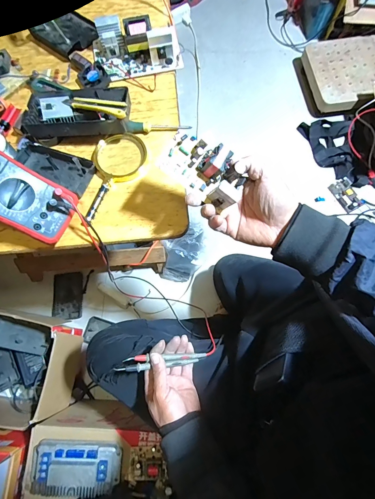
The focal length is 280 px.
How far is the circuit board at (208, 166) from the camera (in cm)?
35.7
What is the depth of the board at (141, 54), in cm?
53.1
